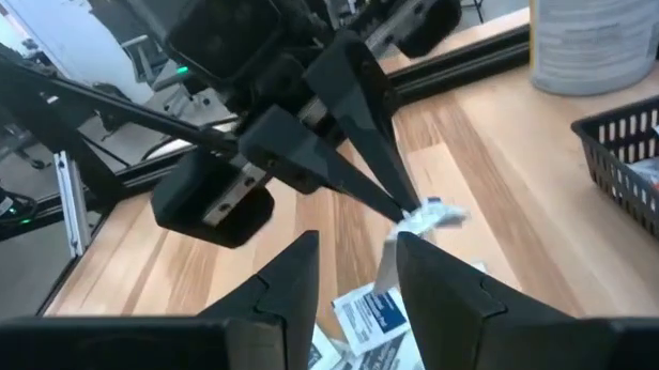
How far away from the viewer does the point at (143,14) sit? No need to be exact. 0.14 metres.
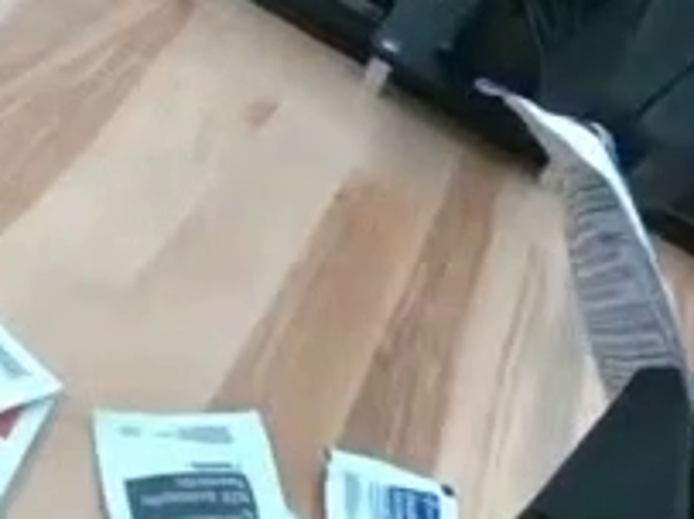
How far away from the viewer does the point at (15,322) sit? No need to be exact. 0.37 metres.
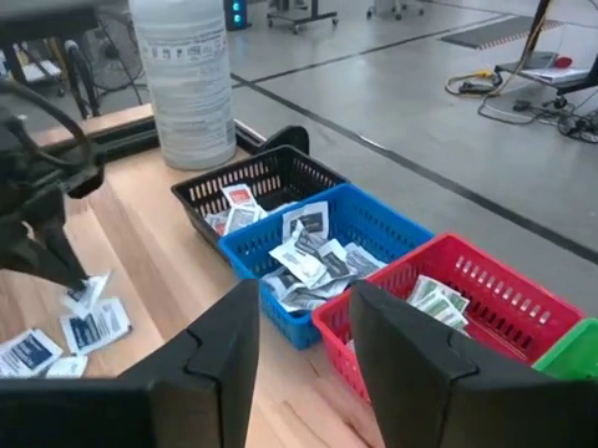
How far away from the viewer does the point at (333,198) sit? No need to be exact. 0.40 metres.
